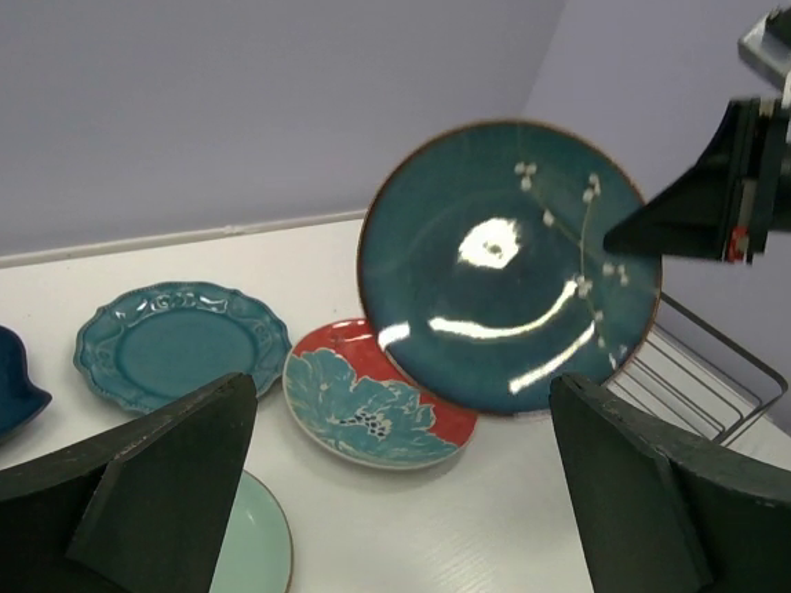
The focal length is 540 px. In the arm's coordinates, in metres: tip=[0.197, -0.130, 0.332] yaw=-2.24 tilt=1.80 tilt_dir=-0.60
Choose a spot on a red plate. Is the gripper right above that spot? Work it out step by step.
Red plate: at (372, 399)
Spot straight below the gripper: below the image
Error right in the image ≈ 0.030 m
Error up in the image ≈ 0.297 m
Image right, in the arm's axes = (cos(yaw), sin(yaw)) = (cos(-2.24), sin(-2.24)) = (-0.620, -0.784)
Image up, in the arm's axes = (-sin(yaw), cos(yaw)) = (0.784, -0.620)
Move = error right × image right + error up × image up = 0.030 × (-0.620, -0.784) + 0.297 × (0.784, -0.620) = (0.214, -0.208) m
New position = tip + move = (0.197, -0.130) + (0.214, -0.208) = (0.411, -0.338) m
Distance to move = √(0.214² + (-0.208)²) = 0.298 m
Lined up (within 0.02 m)? 0.298 ≥ 0.02, so no
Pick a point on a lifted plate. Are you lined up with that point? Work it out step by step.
Lifted plate: at (509, 268)
Spot straight below the gripper: below the image
Error right in the image ≈ 0.093 m
Error up in the image ≈ 0.229 m
Image right, in the arm's axes = (cos(yaw), sin(yaw)) = (cos(-2.24), sin(-2.24)) = (-0.620, -0.784)
Image up, in the arm's axes = (-sin(yaw), cos(yaw)) = (0.784, -0.620)
Move = error right × image right + error up × image up = 0.093 × (-0.620, -0.784) + 0.229 × (0.784, -0.620) = (0.122, -0.215) m
New position = tip + move = (0.197, -0.130) + (0.122, -0.215) = (0.319, -0.345) m
Distance to move = √(0.122² + (-0.215)²) = 0.247 m
Lined up (within 0.02 m)? 0.247 ≥ 0.02, so no
